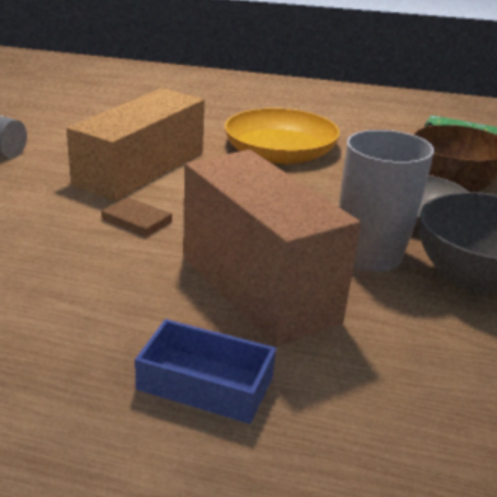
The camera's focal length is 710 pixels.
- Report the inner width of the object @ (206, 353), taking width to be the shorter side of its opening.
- 4.7 cm
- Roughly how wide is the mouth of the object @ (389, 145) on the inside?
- 6.9 cm
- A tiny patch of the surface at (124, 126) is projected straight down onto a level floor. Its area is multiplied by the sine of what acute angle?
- 89 degrees
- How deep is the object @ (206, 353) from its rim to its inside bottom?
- 2.5 cm
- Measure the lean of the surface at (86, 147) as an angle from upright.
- 0 degrees
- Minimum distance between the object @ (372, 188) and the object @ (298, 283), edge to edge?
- 5.7 cm
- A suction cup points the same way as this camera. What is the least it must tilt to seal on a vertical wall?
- 30 degrees
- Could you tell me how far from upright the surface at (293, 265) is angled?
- 0 degrees
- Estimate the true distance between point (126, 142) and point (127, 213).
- 8.0 cm
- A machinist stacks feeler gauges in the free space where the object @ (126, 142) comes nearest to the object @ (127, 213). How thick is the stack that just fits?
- 1.6 cm
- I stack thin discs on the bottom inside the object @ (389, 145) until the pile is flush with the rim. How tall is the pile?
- 10.4 cm
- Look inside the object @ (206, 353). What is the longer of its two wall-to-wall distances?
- 8.1 cm
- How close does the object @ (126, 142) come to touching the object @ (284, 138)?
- 2.9 cm
